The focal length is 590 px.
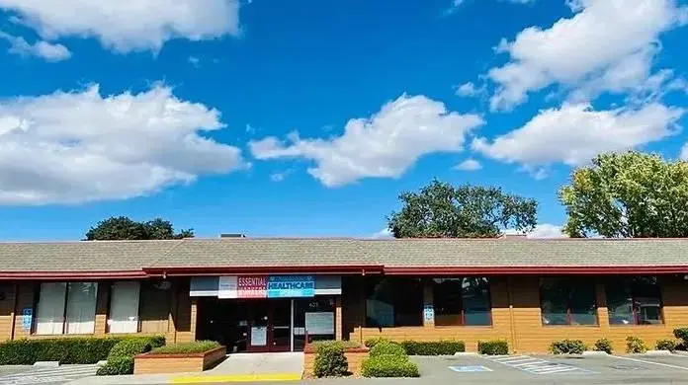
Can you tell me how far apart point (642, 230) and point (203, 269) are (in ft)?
115

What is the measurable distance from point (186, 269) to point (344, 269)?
5.56 metres

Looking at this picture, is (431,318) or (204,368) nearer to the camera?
(204,368)

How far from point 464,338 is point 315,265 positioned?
6347 mm

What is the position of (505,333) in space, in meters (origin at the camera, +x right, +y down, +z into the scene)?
(6.18, 5.38, 22.36)

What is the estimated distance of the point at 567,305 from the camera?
2294cm

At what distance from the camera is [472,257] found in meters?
23.5

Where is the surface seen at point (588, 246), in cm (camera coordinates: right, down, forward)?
(1058, 233, 2530)

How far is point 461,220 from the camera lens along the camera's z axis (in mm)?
59844

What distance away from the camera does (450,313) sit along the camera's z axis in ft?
74.0

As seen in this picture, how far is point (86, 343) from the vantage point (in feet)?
66.1

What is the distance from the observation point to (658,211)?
41000 millimetres

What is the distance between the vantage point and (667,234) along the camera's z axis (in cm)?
4212

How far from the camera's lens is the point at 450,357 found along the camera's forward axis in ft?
67.6

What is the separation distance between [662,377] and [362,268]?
9.75 meters

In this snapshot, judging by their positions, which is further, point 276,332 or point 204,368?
point 276,332

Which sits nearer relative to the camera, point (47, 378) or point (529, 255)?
point (47, 378)

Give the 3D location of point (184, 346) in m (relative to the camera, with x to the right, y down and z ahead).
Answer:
(-4.80, 4.65, 17.59)

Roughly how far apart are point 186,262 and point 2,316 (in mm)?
7051

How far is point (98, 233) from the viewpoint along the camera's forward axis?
55.1 meters

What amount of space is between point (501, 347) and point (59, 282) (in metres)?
16.7
